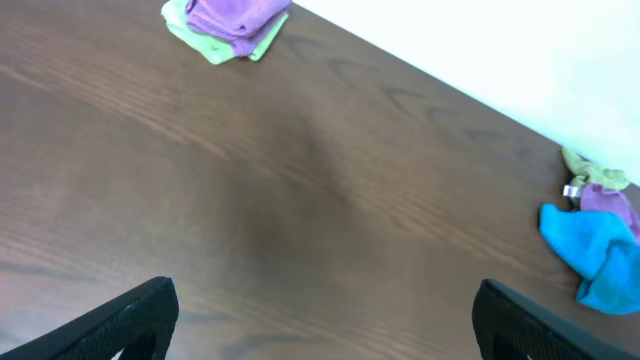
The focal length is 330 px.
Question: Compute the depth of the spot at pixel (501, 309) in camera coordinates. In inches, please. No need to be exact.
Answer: 3 in.

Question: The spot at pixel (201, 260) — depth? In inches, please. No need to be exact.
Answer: 15 in.

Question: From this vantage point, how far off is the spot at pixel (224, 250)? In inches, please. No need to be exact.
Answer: 15 in.

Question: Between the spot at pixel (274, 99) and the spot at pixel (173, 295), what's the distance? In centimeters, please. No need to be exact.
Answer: 43 cm.

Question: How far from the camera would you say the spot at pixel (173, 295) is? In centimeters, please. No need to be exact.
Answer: 9 cm.

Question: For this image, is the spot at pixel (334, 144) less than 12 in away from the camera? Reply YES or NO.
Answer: NO.

